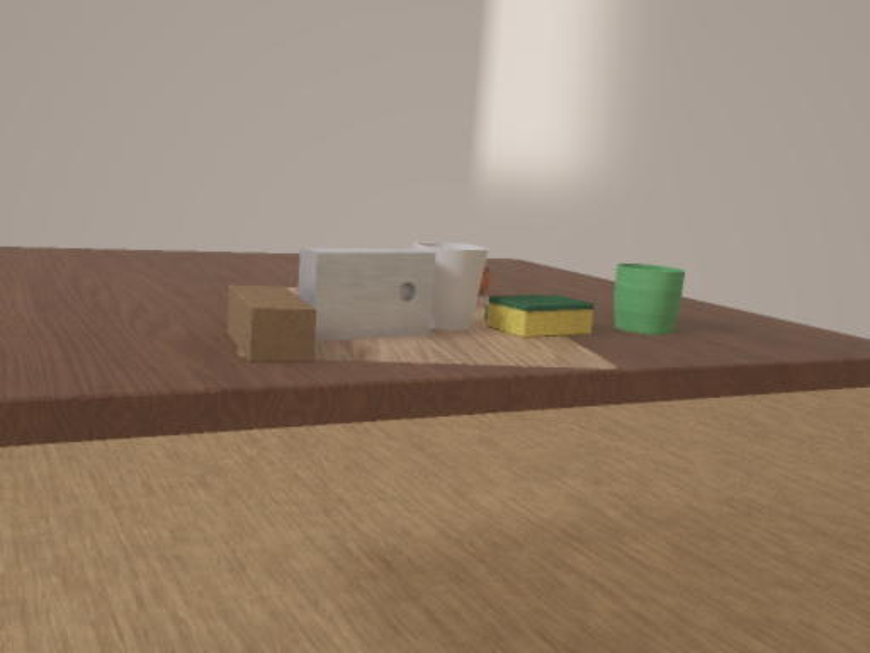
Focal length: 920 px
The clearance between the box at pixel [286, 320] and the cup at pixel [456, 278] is 14.3 cm.
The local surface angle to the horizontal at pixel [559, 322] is 89 degrees.
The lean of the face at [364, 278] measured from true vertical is 0 degrees.
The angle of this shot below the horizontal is 10 degrees.
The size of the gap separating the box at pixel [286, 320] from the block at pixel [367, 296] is 0.9 cm.
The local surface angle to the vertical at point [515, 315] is 1 degree.
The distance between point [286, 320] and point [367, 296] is 12.8 cm.
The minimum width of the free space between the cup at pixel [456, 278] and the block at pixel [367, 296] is 1.1 cm.
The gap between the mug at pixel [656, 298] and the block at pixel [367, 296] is 22.7 cm.
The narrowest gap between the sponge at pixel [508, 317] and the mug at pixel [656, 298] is 5.5 cm.
